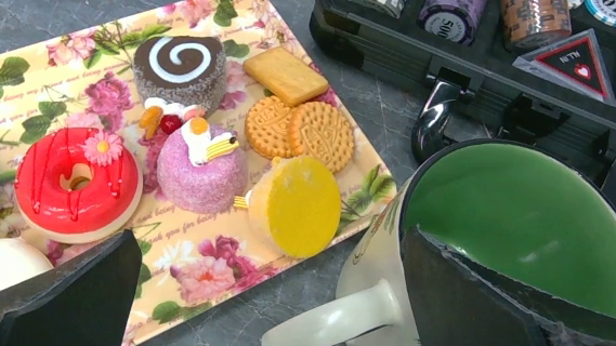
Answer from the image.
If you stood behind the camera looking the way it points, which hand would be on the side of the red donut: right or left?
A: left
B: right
A

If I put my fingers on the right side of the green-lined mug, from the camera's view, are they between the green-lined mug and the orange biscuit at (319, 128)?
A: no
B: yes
A

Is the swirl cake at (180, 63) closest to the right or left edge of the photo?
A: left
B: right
A

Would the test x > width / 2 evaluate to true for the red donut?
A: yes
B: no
B

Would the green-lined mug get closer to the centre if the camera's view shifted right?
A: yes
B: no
A

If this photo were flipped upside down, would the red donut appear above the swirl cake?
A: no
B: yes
B

